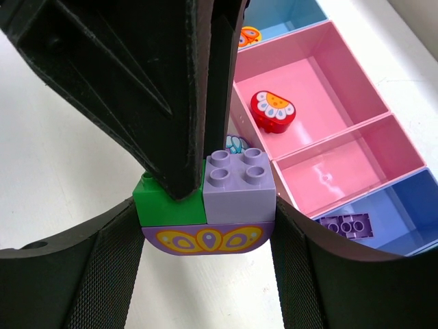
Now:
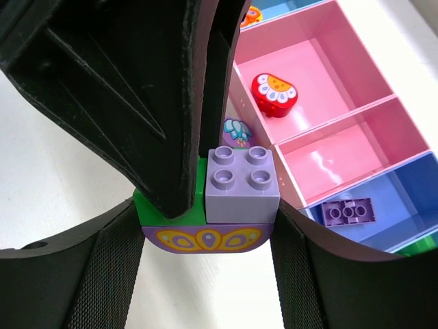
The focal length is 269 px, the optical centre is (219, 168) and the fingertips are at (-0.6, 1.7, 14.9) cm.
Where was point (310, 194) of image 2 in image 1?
[309, 209]
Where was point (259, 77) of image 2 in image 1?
[258, 94]
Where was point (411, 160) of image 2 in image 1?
[408, 176]
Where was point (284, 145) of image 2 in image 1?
[282, 161]
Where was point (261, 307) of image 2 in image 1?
[259, 320]
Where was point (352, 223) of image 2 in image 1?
[350, 238]
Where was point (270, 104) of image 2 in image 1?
[269, 121]
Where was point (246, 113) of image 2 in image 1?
[245, 129]
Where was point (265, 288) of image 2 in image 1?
[264, 302]
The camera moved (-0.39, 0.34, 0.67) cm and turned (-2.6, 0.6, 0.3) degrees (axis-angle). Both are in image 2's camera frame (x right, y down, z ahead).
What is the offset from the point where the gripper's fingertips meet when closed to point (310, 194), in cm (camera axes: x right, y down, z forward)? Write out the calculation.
Same point in image 1: (309, 209)
Lens distortion: small
Corrected for the turn = (309, 209) rotated by (2.6, -0.6, -0.3) degrees = (306, 196)
Disparity in x = 306 - 310 = -4 px, too small to triangulate
Depth ≈ 35.4 cm
Right of the camera = (x - centre x) · depth / focal length = (310 - 219) · 35.4 / 269 = 12.0 cm
Down from the camera = (y - centre y) · depth / focal length = (194 - 168) · 35.4 / 269 = 3.4 cm
Offset = (right, down, depth) - fingertips = (12.0, 3.4, 35.4) - (-0.6, 1.7, 14.9) = (12.6, 1.7, 20.5) cm
Would closing now pinch that exact spot? no
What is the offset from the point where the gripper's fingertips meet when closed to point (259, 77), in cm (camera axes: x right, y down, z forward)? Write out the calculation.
Same point in image 1: (258, 94)
Lens distortion: small
Corrected for the turn = (258, 94) rotated by (2.6, -0.6, -0.3) degrees = (255, 81)
Disparity in x = 255 - 259 = -4 px, too small to triangulate
Depth ≈ 35.4 cm
Right of the camera ≈ 5.4 cm
Down from the camera ≈ -12.1 cm
Offset = (right, down, depth) - fingertips = (5.4, -12.1, 35.4) - (-0.6, 1.7, 14.9) = (6.0, -13.8, 20.5) cm
Would closing now pinch that exact spot? no
